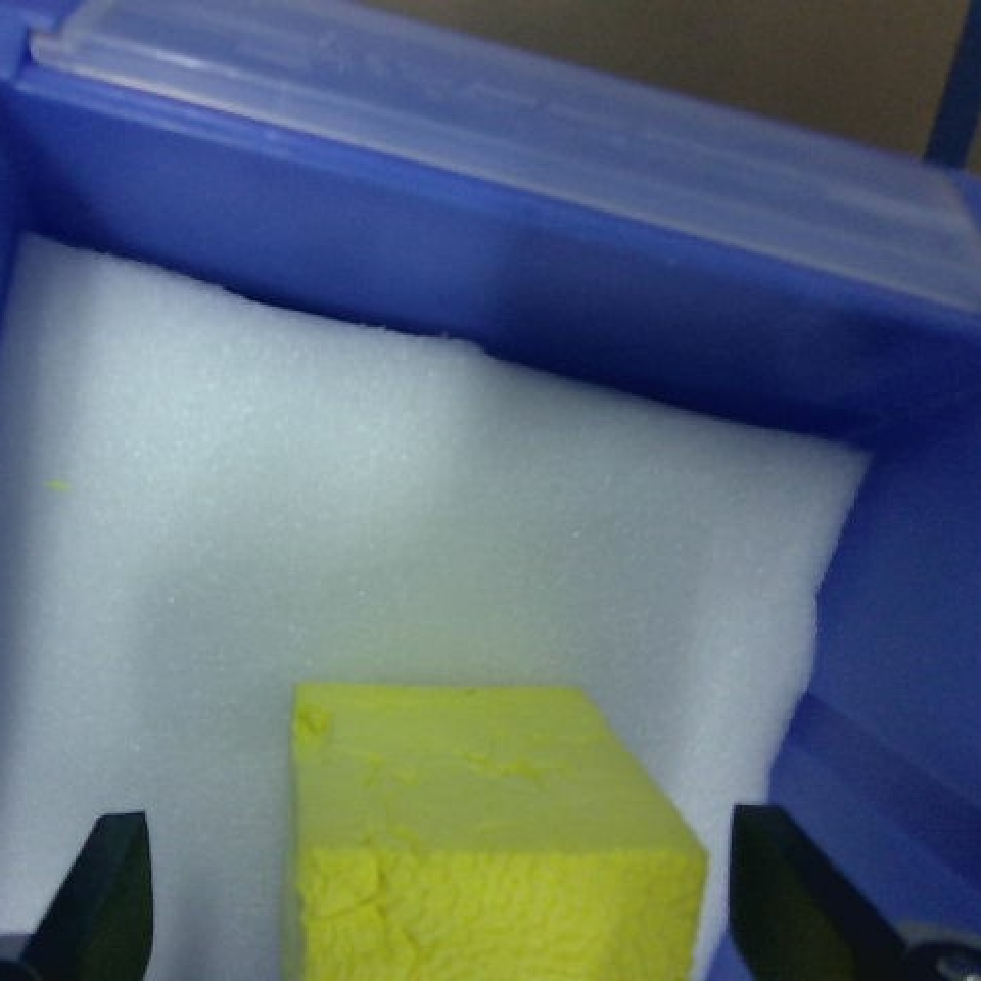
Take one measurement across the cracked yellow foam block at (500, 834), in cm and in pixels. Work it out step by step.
Real span ≈ 6.0 cm
Endpoints: (294, 831), (693, 838)
Span in the image = sqrt((693 - 294)^2 + (838 - 831)^2) = 399 px
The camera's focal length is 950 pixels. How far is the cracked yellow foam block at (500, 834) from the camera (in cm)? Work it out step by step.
Depth = focal length * real span / span in the image = 950 * 6.0 / 399 = 14.3 cm
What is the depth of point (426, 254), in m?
0.16
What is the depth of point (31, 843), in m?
0.20
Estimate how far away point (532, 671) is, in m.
0.20
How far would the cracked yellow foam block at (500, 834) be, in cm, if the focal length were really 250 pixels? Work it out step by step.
Depth = focal length * real span / span in the image = 250 * 6.0 / 399 = 3.8 cm
